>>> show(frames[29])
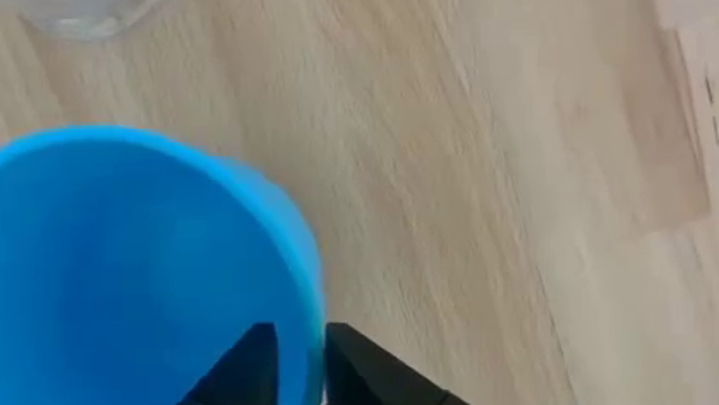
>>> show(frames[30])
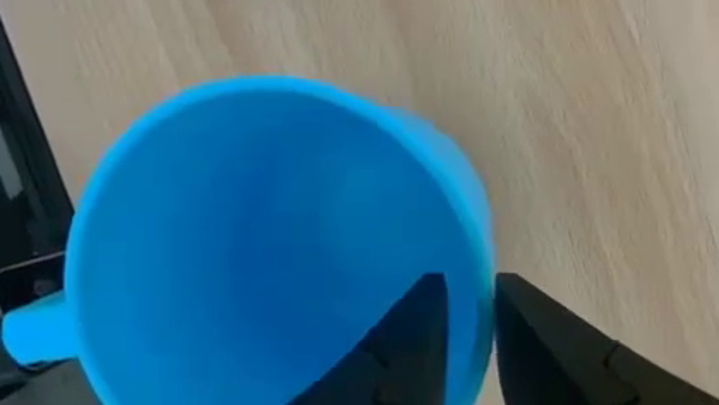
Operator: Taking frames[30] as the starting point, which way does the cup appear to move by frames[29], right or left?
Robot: left
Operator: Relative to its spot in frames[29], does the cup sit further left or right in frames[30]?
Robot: right
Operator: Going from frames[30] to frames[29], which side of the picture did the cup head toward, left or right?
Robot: left
